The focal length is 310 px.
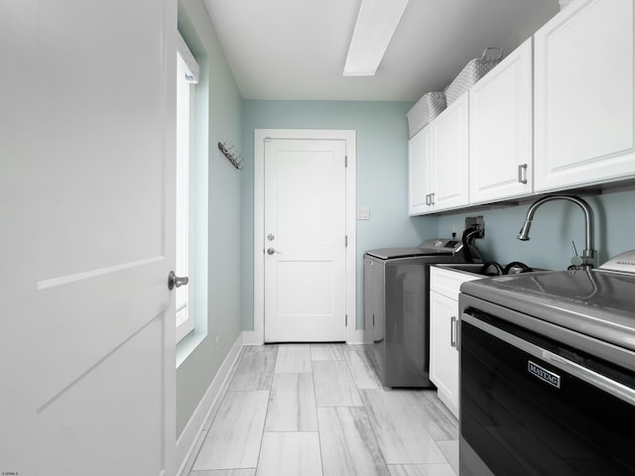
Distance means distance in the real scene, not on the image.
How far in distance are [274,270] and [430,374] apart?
160cm

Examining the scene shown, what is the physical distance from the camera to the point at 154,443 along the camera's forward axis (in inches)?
34.7

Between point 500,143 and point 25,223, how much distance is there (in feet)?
5.93

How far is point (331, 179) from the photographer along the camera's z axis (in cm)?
302

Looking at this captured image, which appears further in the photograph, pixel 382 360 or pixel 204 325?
pixel 382 360

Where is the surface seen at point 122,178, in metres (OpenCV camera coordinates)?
(-0.44, -0.13, 0.70)

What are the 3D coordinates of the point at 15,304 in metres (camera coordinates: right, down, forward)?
(-0.41, 0.09, 0.42)

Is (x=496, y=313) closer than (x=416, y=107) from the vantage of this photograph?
Yes

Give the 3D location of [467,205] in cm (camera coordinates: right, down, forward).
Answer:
(93, -20, 193)

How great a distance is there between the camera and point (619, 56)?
0.98 meters

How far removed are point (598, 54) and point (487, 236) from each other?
4.48ft

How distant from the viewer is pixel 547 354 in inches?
27.7

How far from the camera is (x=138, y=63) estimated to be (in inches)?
30.4

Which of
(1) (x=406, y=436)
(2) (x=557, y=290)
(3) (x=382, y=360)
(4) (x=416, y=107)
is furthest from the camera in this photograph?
(4) (x=416, y=107)

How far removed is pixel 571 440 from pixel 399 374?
5.04 feet

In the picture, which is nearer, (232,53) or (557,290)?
(557,290)

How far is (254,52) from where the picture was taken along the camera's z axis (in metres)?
2.20

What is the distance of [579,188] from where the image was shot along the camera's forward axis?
1274 mm

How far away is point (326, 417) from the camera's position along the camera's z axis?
177 centimetres

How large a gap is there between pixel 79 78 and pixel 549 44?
1599 mm

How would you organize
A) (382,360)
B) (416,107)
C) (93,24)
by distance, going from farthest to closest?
(416,107) > (382,360) > (93,24)

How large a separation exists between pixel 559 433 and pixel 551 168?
1.01 meters

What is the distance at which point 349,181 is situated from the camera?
3.02 metres
